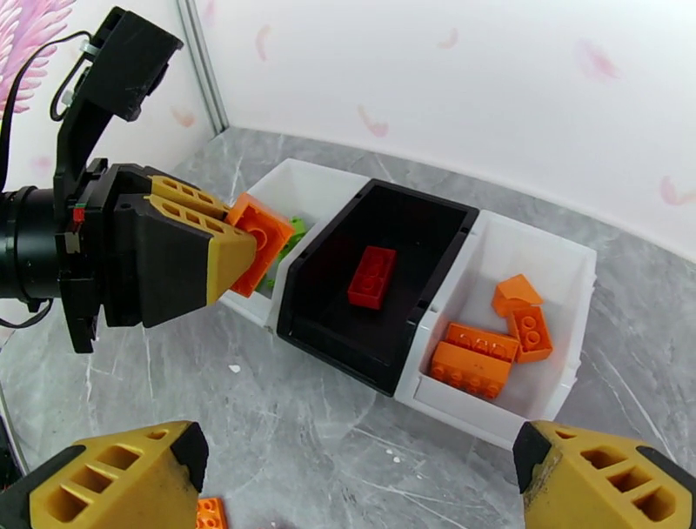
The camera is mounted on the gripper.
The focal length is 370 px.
Which way, left or right, should the robot turn its wrist to bring the orange brick located at (527, 327) to the middle of the picture?
right

If the photo were rotated 90 degrees counterclockwise, would the red lego located at (371, 279) appear above or below the orange brick located at (527, 327)?
below

